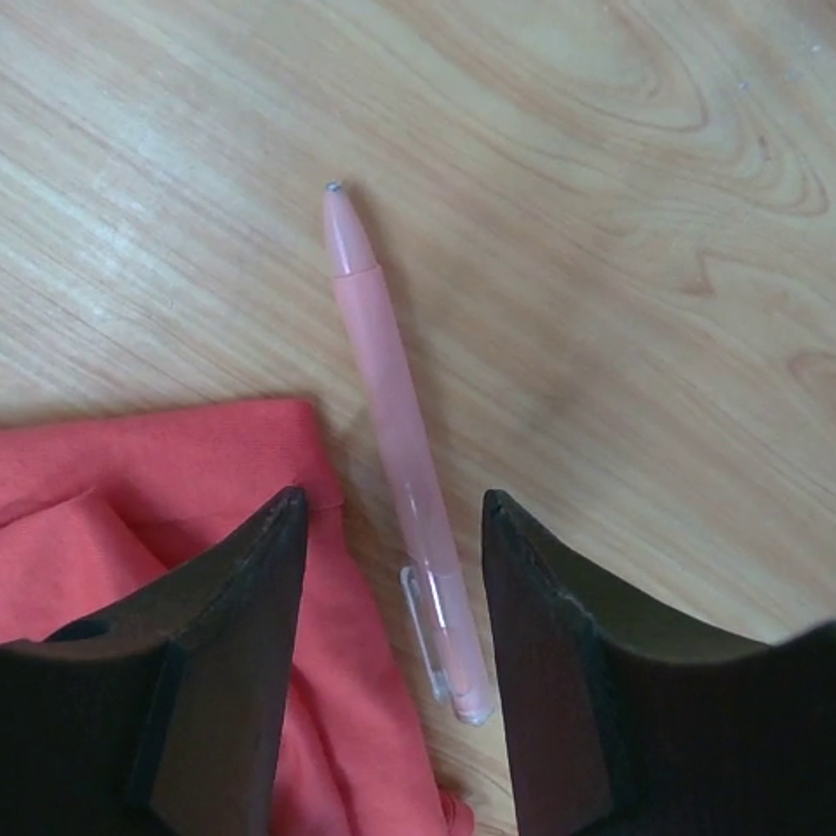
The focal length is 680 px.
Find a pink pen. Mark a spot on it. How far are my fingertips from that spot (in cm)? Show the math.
Where the fingertips would meet: pixel (369, 503), depth ≈ 14.9 cm
Pink pen: pixel (432, 582), depth ≈ 16.8 cm
Ahead = object depth − fingertip depth = 16.8 − 14.9 = 1.9 cm
Right of the fingertips ≈ 1.5 cm
Down from the fingertips ≈ 2.2 cm
Distance = √(ahead² + right² + down²) = √(1.9² + 1.5² + 2.2²) = 3.3 cm
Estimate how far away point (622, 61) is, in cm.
12.9
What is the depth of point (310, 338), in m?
0.150
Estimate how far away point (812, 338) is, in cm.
14.8
